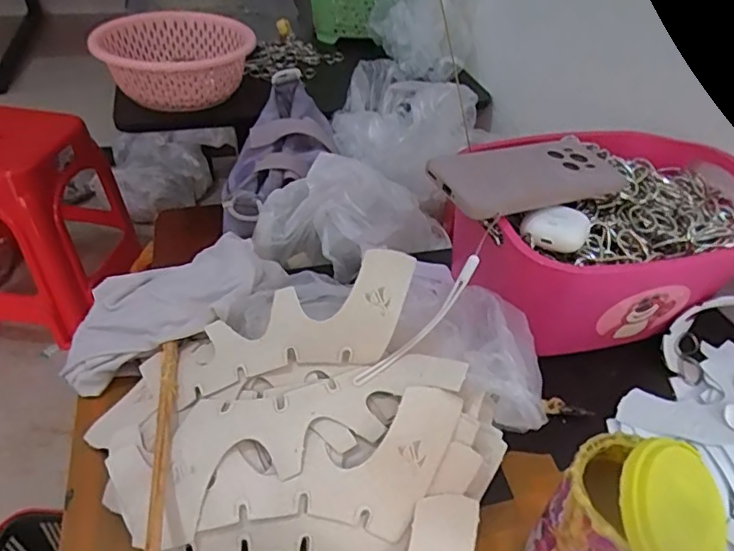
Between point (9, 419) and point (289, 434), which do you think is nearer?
point (289, 434)

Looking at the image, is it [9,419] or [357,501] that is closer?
[357,501]

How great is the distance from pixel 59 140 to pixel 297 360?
108.0cm

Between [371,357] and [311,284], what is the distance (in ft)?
0.240

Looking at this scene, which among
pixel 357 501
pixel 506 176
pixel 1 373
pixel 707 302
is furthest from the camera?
pixel 1 373

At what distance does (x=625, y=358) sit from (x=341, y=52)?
2.629 ft

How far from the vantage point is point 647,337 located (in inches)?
19.60

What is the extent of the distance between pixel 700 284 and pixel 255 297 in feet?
1.218

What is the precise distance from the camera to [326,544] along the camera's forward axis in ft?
1.109

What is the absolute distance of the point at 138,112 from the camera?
764 mm

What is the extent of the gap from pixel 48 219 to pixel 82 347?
0.998 metres

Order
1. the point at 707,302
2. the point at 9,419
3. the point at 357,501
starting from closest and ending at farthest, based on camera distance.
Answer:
the point at 357,501
the point at 707,302
the point at 9,419

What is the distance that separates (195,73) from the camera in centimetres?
75.6

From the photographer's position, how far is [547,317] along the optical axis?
460 millimetres

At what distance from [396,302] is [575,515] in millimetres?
178

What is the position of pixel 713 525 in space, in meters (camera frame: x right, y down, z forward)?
(0.162, 0.117, 0.256)

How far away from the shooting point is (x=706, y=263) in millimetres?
439

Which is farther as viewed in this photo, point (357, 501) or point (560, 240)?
point (560, 240)

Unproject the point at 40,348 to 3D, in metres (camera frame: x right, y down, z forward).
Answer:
(-0.836, 0.186, 1.403)

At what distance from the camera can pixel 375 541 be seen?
33.6 centimetres

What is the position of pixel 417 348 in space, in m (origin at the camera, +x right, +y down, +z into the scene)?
(0.037, 0.054, 0.410)

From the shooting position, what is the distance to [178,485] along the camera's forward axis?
1.131 ft

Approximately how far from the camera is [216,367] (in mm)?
397
